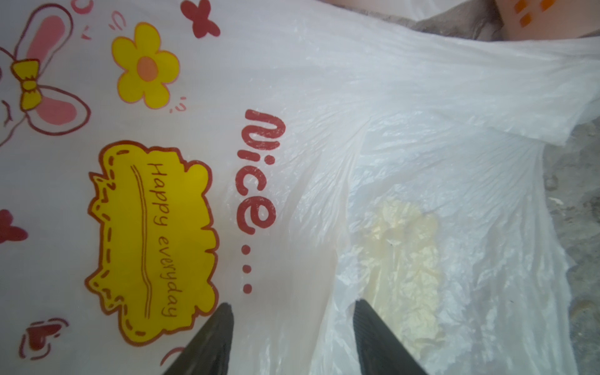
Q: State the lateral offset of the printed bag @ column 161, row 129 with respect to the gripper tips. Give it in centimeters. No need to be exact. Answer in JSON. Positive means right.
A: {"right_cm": -8}
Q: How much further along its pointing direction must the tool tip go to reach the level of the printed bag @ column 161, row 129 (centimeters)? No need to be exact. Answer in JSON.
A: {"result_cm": 7}
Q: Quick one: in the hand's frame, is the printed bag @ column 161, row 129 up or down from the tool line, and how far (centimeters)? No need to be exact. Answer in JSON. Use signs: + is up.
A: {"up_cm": 6}
